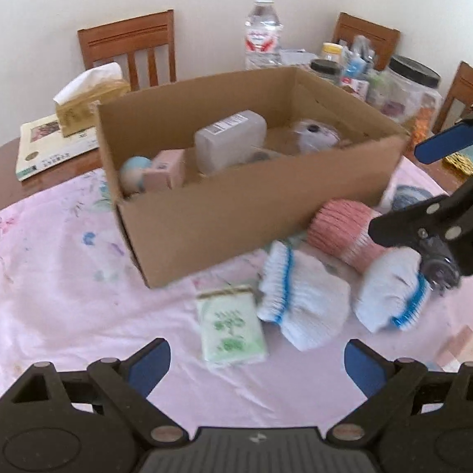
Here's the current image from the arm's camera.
In physical terms, which is narrower: the white cloth near x=310, y=313 or the box near x=181, y=231? Answer: the white cloth
Compared with the box near x=181, y=231, which side is the white cloth near x=310, y=313 on in the image, left or right? Answer: right
Tell me whether the white cloth near x=310, y=313 needs to go down or up in the image to reach the box near x=181, y=231. Answer: up
